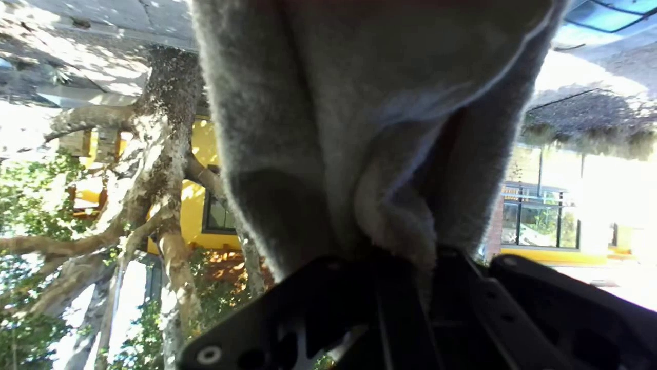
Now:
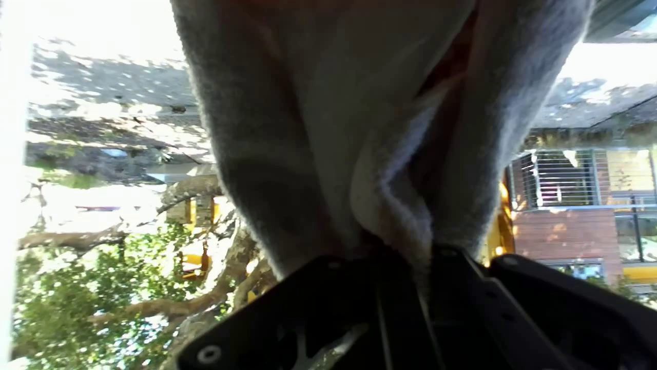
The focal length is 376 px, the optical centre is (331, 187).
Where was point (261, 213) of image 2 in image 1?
moved
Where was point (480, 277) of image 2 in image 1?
on the gripper
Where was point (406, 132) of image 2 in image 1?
moved
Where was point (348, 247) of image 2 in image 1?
moved
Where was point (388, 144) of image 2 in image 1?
moved
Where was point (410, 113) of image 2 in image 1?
moved
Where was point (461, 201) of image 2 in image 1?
moved
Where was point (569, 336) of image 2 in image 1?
on the gripper
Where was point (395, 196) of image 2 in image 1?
moved
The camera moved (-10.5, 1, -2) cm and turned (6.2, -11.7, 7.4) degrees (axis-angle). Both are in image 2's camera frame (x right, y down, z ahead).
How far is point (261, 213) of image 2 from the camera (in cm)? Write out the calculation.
Same point in image 1: it moved, so can't triangulate
Estimated depth ~ 13.9 cm
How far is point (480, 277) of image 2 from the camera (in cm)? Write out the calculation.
Same point in image 1: it moves with the camera, so can't triangulate
Estimated depth ~ 11.0 cm
